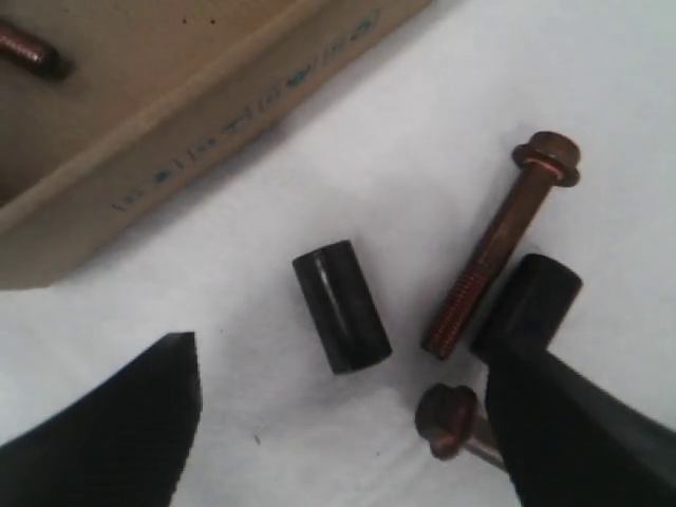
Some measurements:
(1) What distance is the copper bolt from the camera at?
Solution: About 0.139 metres.
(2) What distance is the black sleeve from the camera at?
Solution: About 0.127 metres.
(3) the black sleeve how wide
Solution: About 0.016 metres.
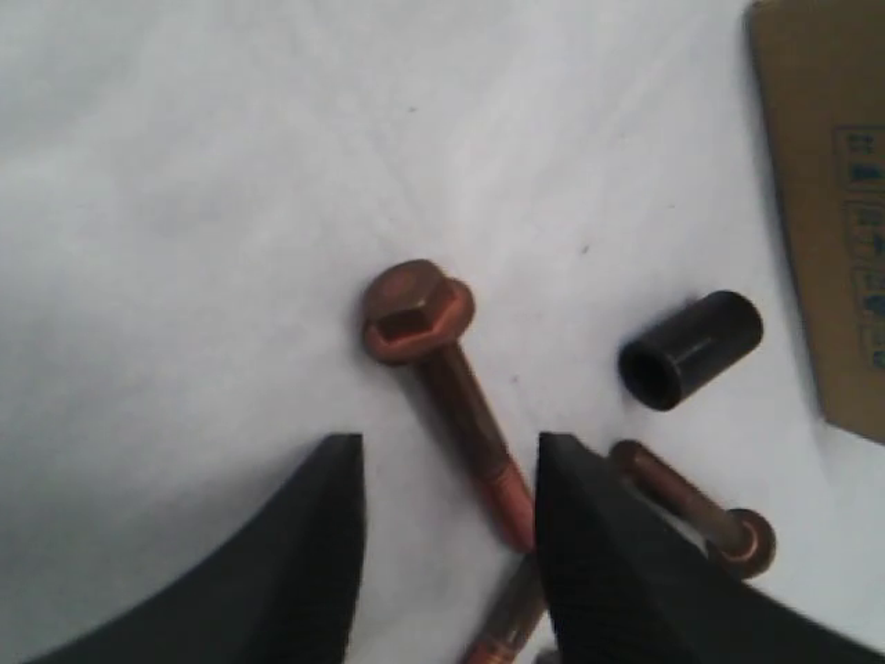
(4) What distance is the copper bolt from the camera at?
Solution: About 0.104 metres.
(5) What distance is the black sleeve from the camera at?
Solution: About 0.145 metres.
